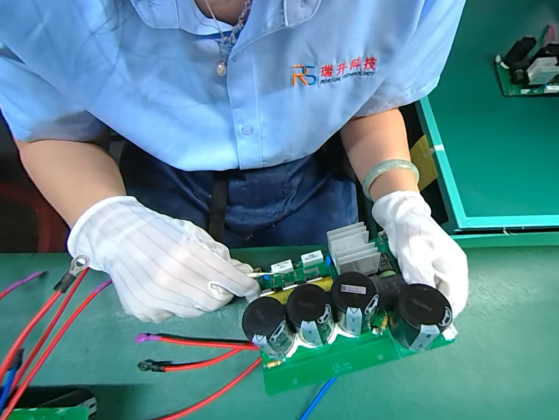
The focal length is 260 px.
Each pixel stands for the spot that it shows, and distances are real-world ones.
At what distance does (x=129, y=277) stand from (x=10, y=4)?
209 mm

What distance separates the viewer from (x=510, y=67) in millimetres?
578

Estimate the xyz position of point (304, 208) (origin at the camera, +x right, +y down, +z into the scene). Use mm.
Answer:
(42, -3, 427)

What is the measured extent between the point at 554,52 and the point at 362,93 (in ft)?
1.898

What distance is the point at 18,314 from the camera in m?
0.259

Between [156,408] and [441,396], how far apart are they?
0.904ft

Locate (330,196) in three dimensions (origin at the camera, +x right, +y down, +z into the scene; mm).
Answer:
(92, -24, 462)

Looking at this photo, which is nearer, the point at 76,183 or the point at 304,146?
the point at 76,183

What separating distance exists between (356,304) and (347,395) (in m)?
0.123

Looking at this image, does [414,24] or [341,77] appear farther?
[341,77]

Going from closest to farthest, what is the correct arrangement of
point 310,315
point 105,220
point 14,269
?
1. point 310,315
2. point 105,220
3. point 14,269

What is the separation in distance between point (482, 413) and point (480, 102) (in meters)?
0.929

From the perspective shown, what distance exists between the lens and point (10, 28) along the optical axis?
18.3 cm

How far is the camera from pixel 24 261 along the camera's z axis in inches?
10.80

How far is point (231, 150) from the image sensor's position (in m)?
0.310

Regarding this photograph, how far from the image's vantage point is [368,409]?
0.243m

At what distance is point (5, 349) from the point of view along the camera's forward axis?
10.04 inches

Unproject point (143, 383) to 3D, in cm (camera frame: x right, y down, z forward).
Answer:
(-13.0, 16.5, 24.4)

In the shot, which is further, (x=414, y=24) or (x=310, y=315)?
(x=414, y=24)

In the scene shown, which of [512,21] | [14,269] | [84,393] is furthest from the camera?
[512,21]

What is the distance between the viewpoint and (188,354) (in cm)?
25.5

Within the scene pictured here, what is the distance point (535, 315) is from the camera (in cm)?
28.2

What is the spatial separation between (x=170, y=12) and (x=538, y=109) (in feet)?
3.393
